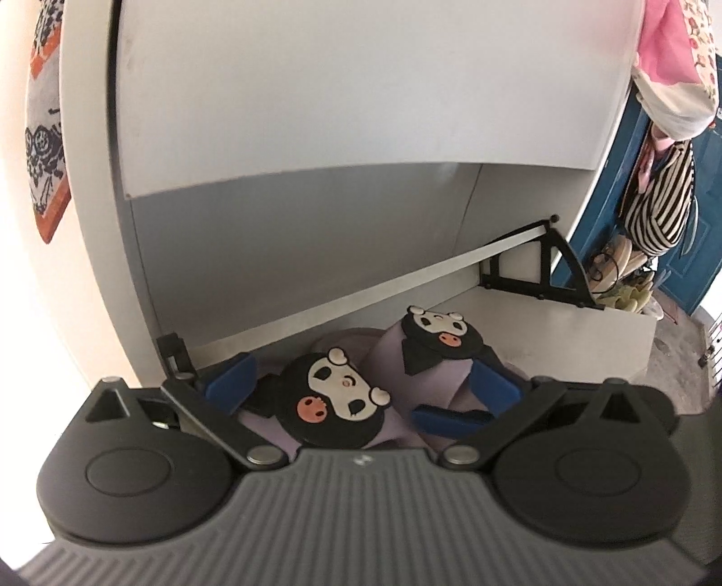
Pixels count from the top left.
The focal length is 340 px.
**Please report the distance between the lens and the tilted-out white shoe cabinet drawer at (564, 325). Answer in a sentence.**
From the viewpoint of this photo, the tilted-out white shoe cabinet drawer at (564, 325) is 35.5 cm away.

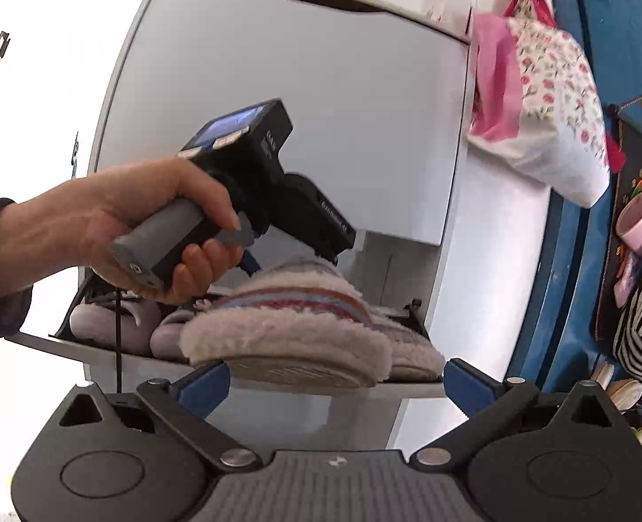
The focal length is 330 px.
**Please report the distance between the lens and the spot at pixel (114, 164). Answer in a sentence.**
From the viewpoint of this photo, the spot at pixel (114, 164) is 33.6 cm away.

